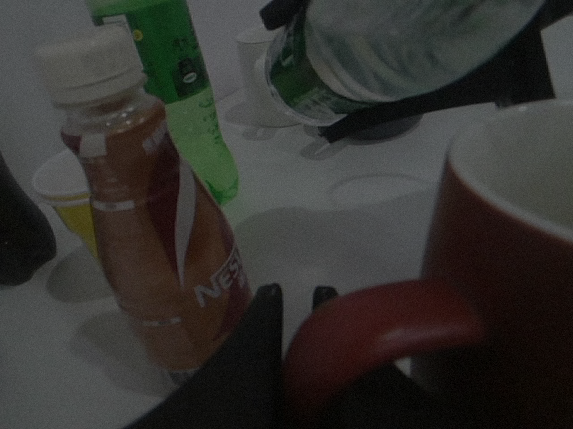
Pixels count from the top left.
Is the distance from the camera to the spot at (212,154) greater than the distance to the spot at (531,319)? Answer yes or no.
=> yes
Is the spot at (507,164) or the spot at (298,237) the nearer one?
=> the spot at (507,164)
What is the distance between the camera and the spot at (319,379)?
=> 2.7 inches
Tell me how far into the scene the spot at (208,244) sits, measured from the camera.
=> 7.0 inches
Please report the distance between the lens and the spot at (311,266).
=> 10.5 inches
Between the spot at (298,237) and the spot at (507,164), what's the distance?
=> 7.8 inches
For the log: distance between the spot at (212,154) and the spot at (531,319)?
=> 11.2 inches
